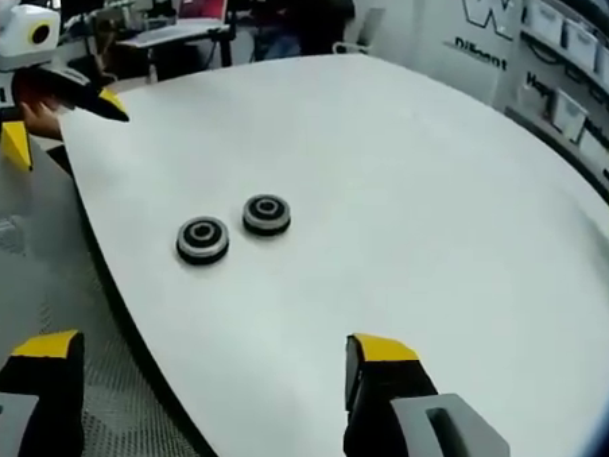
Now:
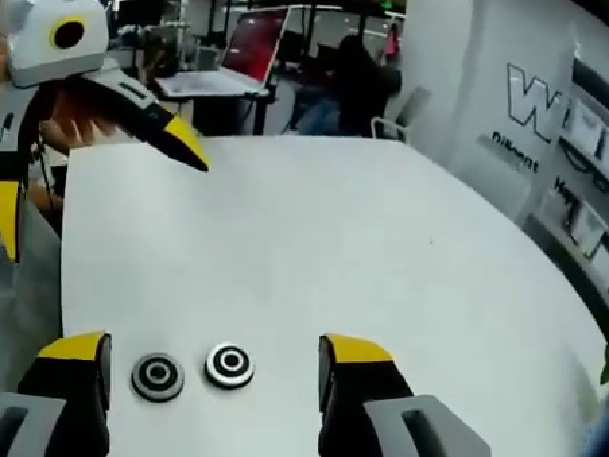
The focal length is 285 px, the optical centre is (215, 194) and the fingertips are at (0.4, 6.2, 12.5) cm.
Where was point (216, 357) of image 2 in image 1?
[252, 206]
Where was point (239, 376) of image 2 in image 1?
[277, 219]
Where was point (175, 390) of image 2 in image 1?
[220, 246]
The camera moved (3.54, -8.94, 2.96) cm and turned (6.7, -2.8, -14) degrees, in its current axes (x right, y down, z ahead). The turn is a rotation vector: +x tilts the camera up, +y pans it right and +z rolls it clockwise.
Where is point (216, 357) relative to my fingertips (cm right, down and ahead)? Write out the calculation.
Match in image 1: (252, 206)
Lens distortion: too large to triangulate
Depth: about 21.6 cm
Right of the camera: about 0.1 cm
Down from the camera: about 13.9 cm
From the fingertips = (right, down, depth) - fingertips = (0.1, 13.9, 21.6) - (0.4, 6.2, 12.5) = (-0.3, 7.7, 9.1) cm
Between the fingers? no
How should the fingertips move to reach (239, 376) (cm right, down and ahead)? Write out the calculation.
Match in image 1: (277, 219)
Lens distortion: too large to triangulate
Depth: about 20.2 cm
Right of the camera: about 2.0 cm
Down from the camera: about 15.1 cm
From the fingertips = (right, down, depth) - fingertips = (2.0, 15.1, 20.2) - (0.4, 6.2, 12.5) = (1.6, 8.9, 7.7) cm
Between the fingers? no
